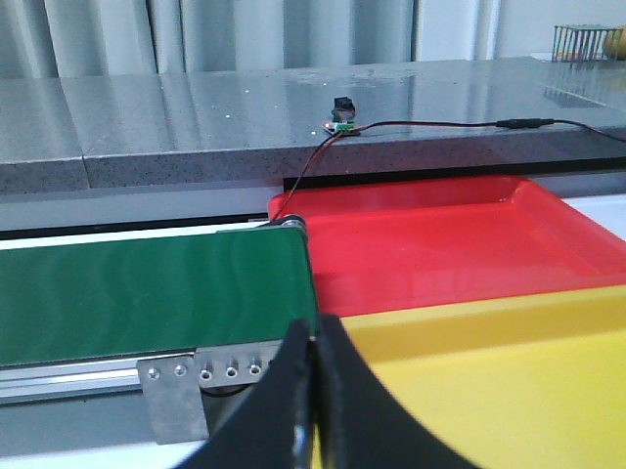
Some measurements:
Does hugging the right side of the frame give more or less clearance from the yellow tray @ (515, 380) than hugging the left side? Less
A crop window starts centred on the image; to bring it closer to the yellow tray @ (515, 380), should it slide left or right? Right
